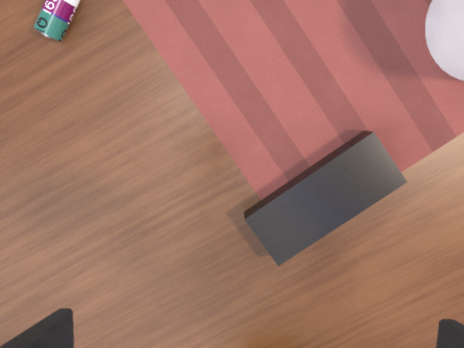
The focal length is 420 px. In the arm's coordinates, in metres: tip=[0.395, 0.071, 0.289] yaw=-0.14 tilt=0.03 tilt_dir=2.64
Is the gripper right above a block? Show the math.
Block: pixel (324, 196)
Where the gripper would land: (243, 192)
Error right in the picture ~ 0.059 m
Error up in the picture ~ 0.003 m
Picture right, in the arm's axes = (cos(yaw), sin(yaw)) = (cos(-0.14), sin(-0.14)) = (0.990, -0.140)
Picture up, in the arm's axes = (-sin(yaw), cos(yaw)) = (0.140, 0.990)
Move = error right * picture right + error up * picture up = 0.059 * (0.990, -0.140) + 0.003 * (0.140, 0.990) = (0.059, -0.005) m
New position = tip + move = (0.395, 0.071) + (0.059, -0.005) = (0.454, 0.066) m
Distance to move = sqrt(0.059**2 + (-0.005)**2) = 0.059 m
Lined up (within 0.02 m)? 0.059 >= 0.02, so no
